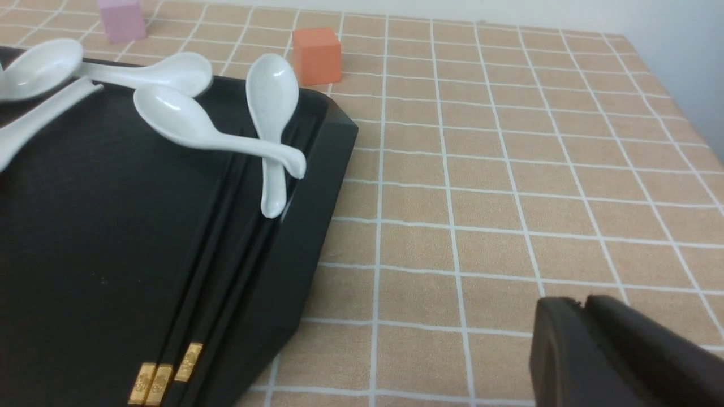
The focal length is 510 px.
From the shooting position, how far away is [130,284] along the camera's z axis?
0.275 meters

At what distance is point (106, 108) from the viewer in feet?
1.241

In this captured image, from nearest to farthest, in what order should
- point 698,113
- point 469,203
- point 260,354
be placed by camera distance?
point 260,354
point 469,203
point 698,113

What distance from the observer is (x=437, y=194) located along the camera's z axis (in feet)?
1.151

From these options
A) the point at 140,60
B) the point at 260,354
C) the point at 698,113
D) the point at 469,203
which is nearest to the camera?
the point at 260,354

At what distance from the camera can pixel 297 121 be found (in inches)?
15.38

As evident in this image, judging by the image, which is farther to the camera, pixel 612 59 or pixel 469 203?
pixel 612 59

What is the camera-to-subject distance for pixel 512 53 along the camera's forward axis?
0.508 metres

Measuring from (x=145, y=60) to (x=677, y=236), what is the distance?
0.444 metres

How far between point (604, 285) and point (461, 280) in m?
0.084

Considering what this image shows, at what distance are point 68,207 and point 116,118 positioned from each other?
8.9 cm

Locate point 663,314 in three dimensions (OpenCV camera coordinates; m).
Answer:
(0.169, 0.060, 0.288)

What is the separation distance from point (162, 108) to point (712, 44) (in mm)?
567

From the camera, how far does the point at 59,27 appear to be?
1.635 ft

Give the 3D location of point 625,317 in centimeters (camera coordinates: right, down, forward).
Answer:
(4.9, 2.1, 9.6)

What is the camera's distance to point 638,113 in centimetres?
44.2

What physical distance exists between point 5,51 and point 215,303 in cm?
32.7

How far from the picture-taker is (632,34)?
0.561m

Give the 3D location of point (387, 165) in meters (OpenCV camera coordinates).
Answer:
(0.019, -0.030, 0.370)

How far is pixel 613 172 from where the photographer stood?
380 mm

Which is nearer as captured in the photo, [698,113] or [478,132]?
[478,132]

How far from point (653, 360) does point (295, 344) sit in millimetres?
196

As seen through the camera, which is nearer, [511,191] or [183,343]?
[183,343]
